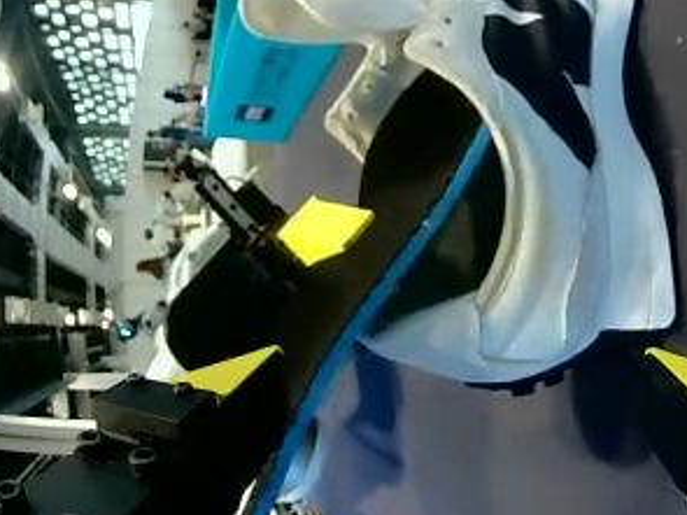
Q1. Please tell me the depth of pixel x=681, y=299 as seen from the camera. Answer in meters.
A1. I'd say 0.171 meters.

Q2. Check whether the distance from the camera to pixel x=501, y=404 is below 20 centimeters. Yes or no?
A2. no

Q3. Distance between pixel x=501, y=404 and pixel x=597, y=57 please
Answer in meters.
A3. Looks like 0.219 meters.

